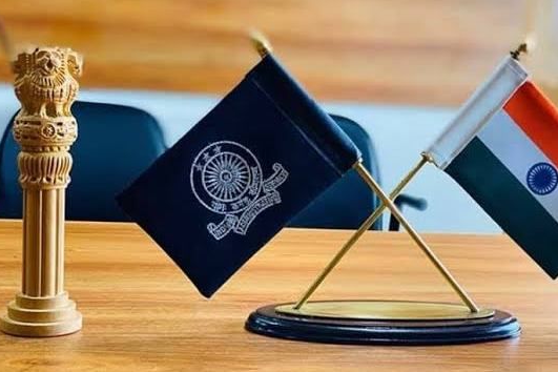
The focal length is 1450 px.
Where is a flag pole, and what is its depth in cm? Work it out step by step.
Position in the image: (386, 203)
Endpoints: (249, 35), (472, 310)
Apparent span = sqrt((472 - 249)^2 + (310 - 35)^2) = 354 px
Actual span ≈ 23.0 cm
Distance from the camera = focal length * actual span / apparent span = 1450 * 23.0 / 354 = 94.2 cm
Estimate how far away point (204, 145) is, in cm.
94.7
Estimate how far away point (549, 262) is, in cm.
100.1
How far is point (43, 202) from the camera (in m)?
0.910
